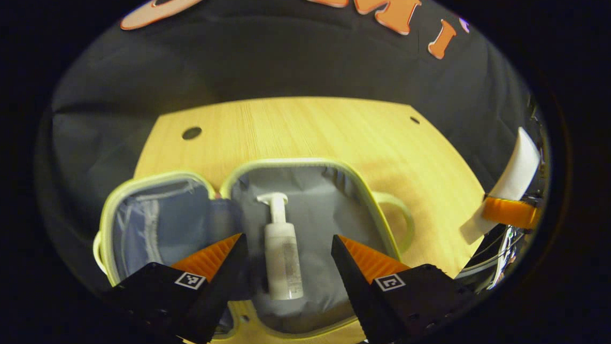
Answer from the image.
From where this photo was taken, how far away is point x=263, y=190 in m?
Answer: About 0.275 m.
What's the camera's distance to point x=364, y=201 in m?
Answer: Estimated at 0.251 m.
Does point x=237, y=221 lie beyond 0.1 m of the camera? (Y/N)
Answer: Y
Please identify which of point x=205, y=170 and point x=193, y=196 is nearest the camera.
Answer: Point x=193, y=196.
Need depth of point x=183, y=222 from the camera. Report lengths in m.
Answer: I'd say 0.190 m.
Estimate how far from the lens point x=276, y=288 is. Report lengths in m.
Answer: Roughly 0.164 m from the viewpoint.
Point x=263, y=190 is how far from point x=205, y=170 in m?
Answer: Straight line: 0.148 m.
